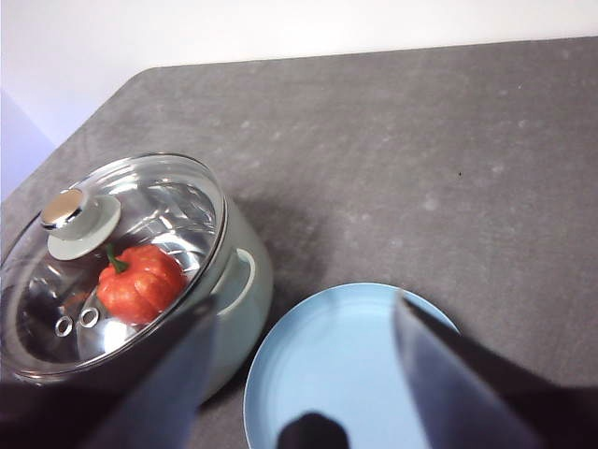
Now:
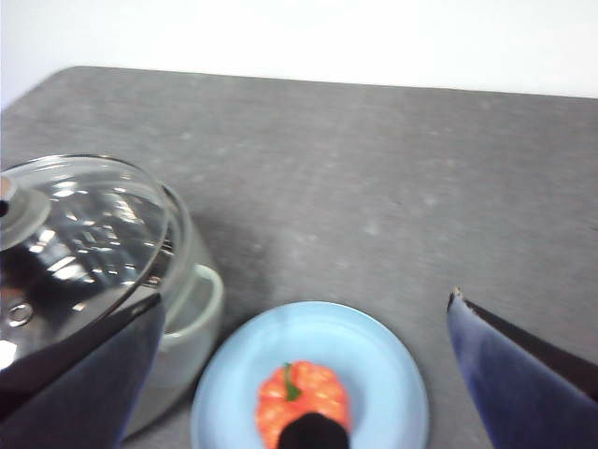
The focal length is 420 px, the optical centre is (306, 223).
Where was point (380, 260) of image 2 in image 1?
[437, 237]
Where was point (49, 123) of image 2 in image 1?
[128, 124]
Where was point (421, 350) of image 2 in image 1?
[481, 333]
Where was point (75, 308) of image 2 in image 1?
hidden
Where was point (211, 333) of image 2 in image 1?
[262, 316]
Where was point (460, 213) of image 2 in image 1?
[532, 180]
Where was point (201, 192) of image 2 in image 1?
[258, 177]
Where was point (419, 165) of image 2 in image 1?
[485, 130]
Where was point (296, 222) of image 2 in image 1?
[349, 201]
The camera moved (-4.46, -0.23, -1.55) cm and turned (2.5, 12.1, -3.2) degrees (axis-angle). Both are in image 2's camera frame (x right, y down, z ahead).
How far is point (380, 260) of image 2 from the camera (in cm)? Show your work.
Same point in image 1: (437, 237)
Lens distortion: small
Corrected for the turn = (437, 237) rotated by (-2.5, -12.1, 3.2) degrees = (343, 259)
Disparity in x = 343 - 380 = -37 px
Pixels from centre = 343 - 306 = 37 px
Depth = (focal length * move right - pixels from centre * move ahead) / disparity = (420 * (-4.46) - 37 * (-1.55)) / (-37) = (-1873.2 - (-57.35)) / (-37) = -1815.85 / (-37) = 49.1 cm
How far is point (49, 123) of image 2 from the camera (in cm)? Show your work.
Same point in image 1: (128, 124)
Lens distortion: small
Corrected for the turn = (128, 124) rotated by (-2.5, -12.1, 3.2) degrees = (20, 119)
Disparity in x = 20 - 49 = -29 px
Pixels from centre = 20 - 306 = -286 px
Depth = (focal length * move right - pixels from centre * move ahead) / disparity = (420 * (-4.46) - (-286) * (-1.55)) / (-29) = (-1873.2 - 443.3) / (-29) = -2316.5 / (-29) = 79.9 cm
